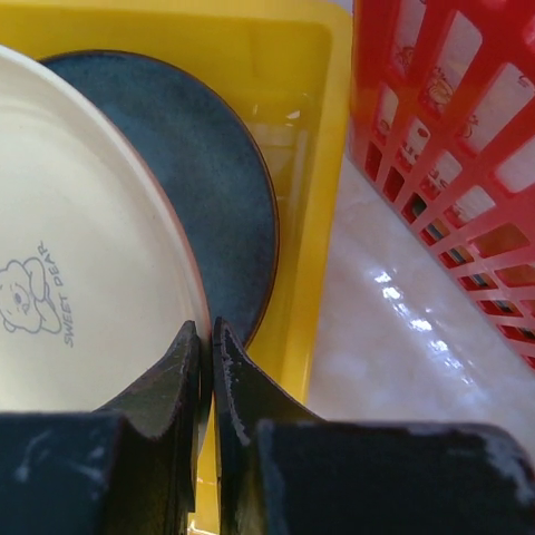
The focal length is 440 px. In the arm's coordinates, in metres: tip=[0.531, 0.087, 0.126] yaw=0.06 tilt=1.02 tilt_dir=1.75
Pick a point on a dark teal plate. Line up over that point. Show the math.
Dark teal plate: at (200, 149)
Going straight down, the gripper lands at: (246, 331)
Offset right in the image ≈ -0.020 m
Offset up in the image ≈ 0.095 m
Image right, in the arm's axes = (cos(yaw), sin(yaw)) = (cos(0.06), sin(0.06)) = (0.998, 0.060)
Image up, in the arm's axes = (-sin(yaw), cos(yaw)) = (-0.060, 0.998)
Move = offset right * image right + offset up * image up = -0.020 * (0.998, 0.060) + 0.095 * (-0.060, 0.998) = (-0.026, 0.094) m
Target = tip + move = (0.531, 0.087) + (-0.026, 0.094) = (0.505, 0.181) m
Distance to move = sqrt((-0.026)^2 + 0.094^2) = 0.098 m
Lined up before moving (within 0.02 m)? 0.098 >= 0.02, so no
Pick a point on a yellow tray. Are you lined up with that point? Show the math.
Yellow tray: at (273, 56)
Going straight down, the gripper lands at: (246, 331)
Offset right in the image ≈ 0.021 m
Offset up in the image ≈ 0.136 m
Image right, in the arm's axes = (cos(yaw), sin(yaw)) = (cos(0.06), sin(0.06)) = (0.998, 0.060)
Image up, in the arm's axes = (-sin(yaw), cos(yaw)) = (-0.060, 0.998)
Move = offset right * image right + offset up * image up = 0.021 * (0.998, 0.060) + 0.136 * (-0.060, 0.998) = (0.013, 0.137) m
Target = tip + move = (0.531, 0.087) + (0.013, 0.137) = (0.544, 0.224) m
Distance to move = sqrt(0.013^2 + 0.137^2) = 0.138 m
Lined up (within 0.02 m)? 0.138 >= 0.02, so no
